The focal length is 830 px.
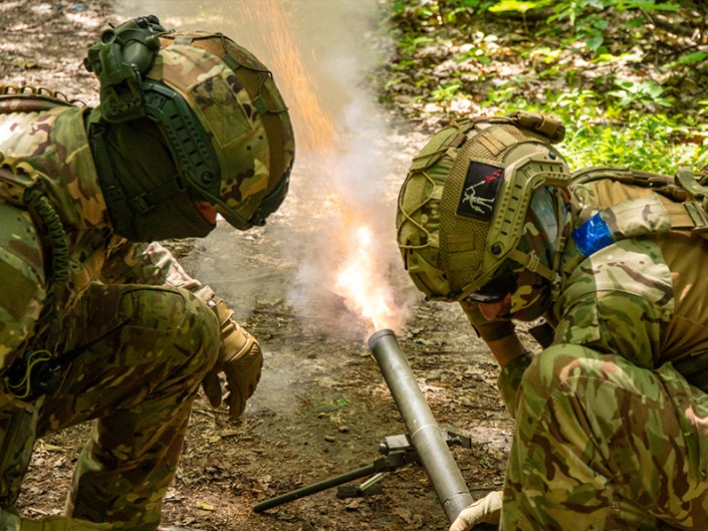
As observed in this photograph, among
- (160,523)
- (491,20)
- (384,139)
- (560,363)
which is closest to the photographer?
(560,363)

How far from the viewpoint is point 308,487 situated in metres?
3.67

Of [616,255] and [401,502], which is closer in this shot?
[616,255]

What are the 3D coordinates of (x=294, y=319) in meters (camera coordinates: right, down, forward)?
(-0.39, 0.35, 5.37)

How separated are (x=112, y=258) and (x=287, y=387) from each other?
1474mm

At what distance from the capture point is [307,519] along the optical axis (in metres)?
3.76

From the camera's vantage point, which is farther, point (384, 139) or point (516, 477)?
point (384, 139)

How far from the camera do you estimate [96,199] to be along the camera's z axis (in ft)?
9.23

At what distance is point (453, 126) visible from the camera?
2.96m

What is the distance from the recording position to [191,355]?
3321 millimetres

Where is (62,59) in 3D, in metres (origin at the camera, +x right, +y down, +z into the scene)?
(-3.39, -2.40, 9.69)

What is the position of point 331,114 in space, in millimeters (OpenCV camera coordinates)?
(-234, -1546, 8473)

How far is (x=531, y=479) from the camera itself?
2.64m

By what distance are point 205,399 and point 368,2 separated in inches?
291

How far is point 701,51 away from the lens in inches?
332

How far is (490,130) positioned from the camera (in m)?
2.87

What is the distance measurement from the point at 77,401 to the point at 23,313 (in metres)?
0.79

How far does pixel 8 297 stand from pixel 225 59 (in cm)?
109

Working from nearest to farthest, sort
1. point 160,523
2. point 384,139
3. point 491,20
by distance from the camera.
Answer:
1. point 160,523
2. point 384,139
3. point 491,20

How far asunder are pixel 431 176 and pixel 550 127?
0.50m

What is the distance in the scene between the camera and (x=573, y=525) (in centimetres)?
259

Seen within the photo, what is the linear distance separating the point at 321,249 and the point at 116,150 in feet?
10.9

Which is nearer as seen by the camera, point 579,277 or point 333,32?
point 579,277
